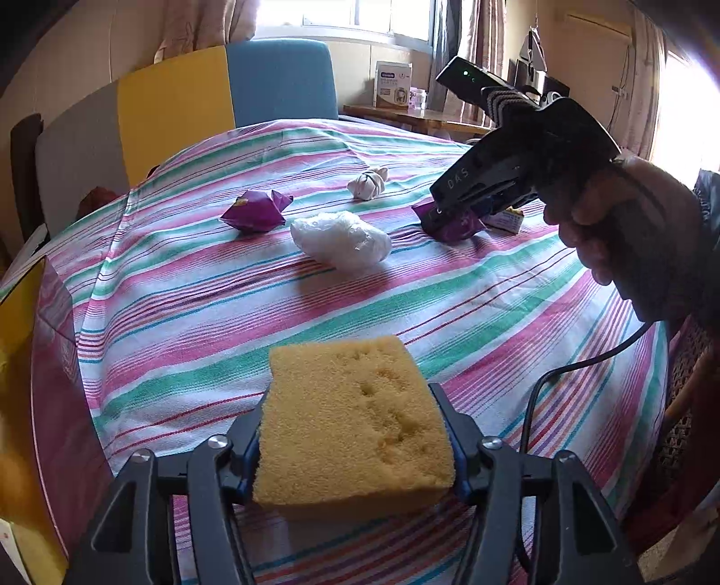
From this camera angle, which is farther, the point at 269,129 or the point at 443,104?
the point at 443,104

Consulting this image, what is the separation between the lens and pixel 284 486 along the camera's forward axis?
0.220 ft

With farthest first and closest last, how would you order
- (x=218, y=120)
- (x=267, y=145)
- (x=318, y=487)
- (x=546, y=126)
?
1. (x=218, y=120)
2. (x=267, y=145)
3. (x=546, y=126)
4. (x=318, y=487)

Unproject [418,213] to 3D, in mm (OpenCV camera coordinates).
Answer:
(59, -93, 239)

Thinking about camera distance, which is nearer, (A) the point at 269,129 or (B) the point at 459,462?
(B) the point at 459,462

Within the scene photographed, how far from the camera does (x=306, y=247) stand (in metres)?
0.181

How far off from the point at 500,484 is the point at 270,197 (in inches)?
9.39

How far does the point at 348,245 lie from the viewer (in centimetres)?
17.6

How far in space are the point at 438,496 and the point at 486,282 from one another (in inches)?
6.36

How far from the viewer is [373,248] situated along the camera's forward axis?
178 mm

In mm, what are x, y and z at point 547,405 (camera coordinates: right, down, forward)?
(107, 51, 120)

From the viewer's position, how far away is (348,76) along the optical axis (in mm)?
977

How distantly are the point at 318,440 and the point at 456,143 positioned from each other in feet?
2.345

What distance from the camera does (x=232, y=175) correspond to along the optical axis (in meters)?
0.322

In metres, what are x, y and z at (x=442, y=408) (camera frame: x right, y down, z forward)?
(0.032, 0.035, 0.094)

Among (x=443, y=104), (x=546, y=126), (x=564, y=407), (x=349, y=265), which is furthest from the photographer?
(x=443, y=104)

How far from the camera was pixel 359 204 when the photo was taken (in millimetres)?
276

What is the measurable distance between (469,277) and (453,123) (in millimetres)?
973

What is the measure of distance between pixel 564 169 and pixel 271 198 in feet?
0.716

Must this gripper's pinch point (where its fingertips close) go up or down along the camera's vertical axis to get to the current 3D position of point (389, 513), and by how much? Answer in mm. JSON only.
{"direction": "down", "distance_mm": 37}

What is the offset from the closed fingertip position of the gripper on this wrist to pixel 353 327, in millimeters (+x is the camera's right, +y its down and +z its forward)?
(-1, -27, 25)

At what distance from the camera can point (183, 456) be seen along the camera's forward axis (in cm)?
6.9

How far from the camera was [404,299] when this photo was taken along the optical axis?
17.3 cm

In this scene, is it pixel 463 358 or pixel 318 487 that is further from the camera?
pixel 463 358

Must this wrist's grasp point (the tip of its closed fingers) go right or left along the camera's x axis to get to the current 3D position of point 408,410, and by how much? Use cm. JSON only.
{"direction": "right", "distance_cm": 1.9}

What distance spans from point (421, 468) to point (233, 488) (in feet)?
0.183

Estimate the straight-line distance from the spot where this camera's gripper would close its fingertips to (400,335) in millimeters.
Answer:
41
